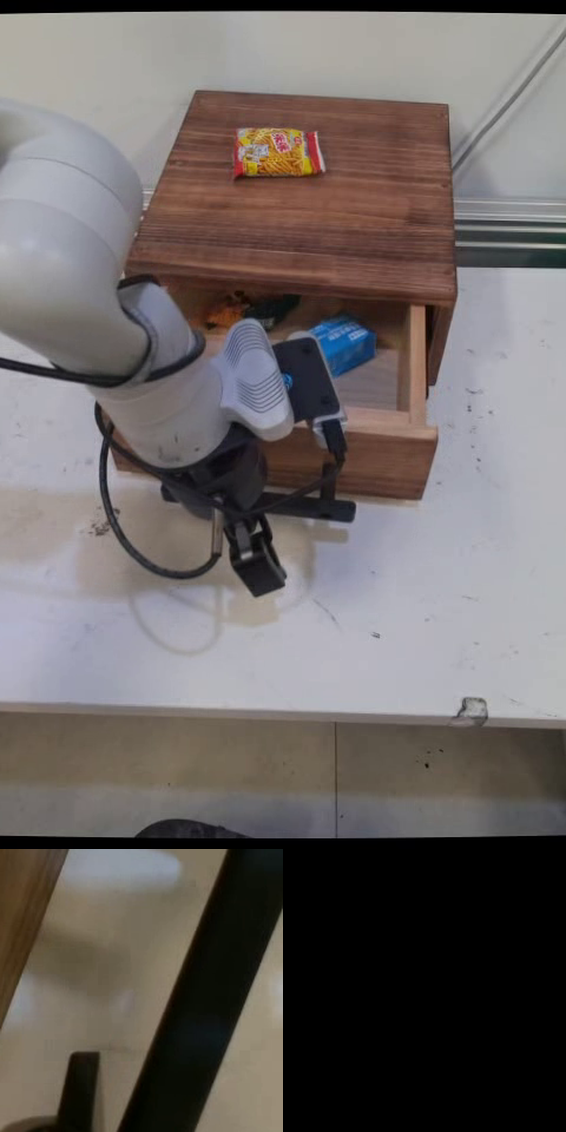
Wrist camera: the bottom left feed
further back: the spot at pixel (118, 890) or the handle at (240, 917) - The spot at pixel (118, 890).
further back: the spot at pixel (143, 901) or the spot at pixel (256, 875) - The spot at pixel (143, 901).
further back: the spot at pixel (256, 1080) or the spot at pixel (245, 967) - The spot at pixel (256, 1080).
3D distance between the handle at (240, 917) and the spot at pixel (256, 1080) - 85 millimeters.
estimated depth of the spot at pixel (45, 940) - 243 millimeters.
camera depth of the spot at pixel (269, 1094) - 243 millimeters.
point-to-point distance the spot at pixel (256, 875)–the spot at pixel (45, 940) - 92 millimeters.
